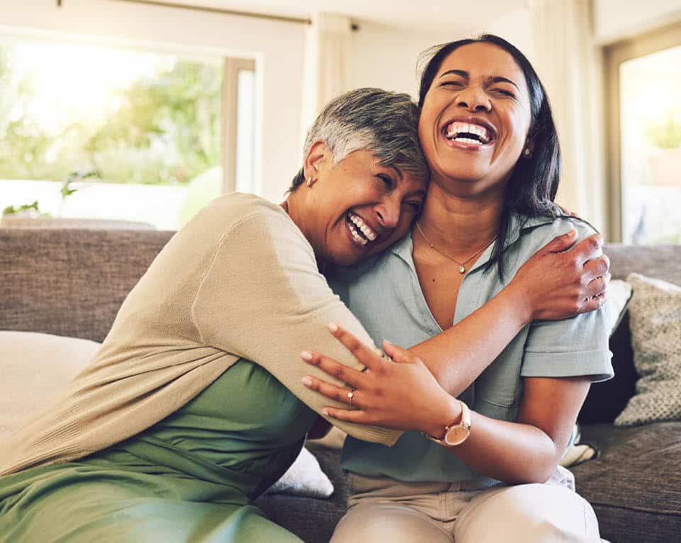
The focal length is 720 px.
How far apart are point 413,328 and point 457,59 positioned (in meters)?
0.50

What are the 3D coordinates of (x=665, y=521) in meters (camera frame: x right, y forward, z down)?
(0.70, 1.55, 0.54)

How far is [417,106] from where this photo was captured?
1.37 metres

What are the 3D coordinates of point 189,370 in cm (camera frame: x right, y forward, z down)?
(-23, 110, 15)

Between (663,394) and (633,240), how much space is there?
4031mm

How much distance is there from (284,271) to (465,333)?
299 mm

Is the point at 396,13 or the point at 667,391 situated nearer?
the point at 667,391

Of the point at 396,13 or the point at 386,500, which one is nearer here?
the point at 386,500

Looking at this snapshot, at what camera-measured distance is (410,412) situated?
100 centimetres

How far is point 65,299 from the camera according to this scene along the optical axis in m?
1.84

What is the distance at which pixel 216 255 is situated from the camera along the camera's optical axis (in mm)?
1082

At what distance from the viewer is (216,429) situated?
44.2 inches

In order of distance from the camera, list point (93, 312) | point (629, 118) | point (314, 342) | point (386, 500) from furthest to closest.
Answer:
point (629, 118) → point (93, 312) → point (386, 500) → point (314, 342)

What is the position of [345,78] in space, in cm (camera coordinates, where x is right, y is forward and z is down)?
(5, 657, -176)

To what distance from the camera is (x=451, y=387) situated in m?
1.08

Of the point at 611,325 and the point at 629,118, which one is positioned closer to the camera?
the point at 611,325

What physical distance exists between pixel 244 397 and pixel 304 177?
0.46m

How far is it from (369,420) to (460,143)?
0.52 meters

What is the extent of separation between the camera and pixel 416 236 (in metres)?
1.39

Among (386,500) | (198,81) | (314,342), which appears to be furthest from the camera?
(198,81)

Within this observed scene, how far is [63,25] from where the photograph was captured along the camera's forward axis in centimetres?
606

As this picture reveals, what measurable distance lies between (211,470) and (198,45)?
593cm

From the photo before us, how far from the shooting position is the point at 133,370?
1.11 m
